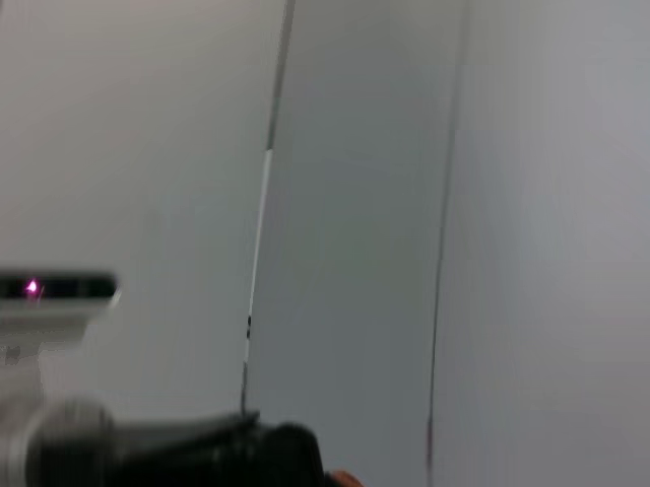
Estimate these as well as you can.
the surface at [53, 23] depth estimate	32.8 inches
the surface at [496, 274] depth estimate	22.5 inches
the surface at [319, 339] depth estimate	31.2 inches
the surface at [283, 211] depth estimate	36.4 inches
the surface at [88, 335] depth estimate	32.9 inches
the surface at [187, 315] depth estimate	35.6 inches
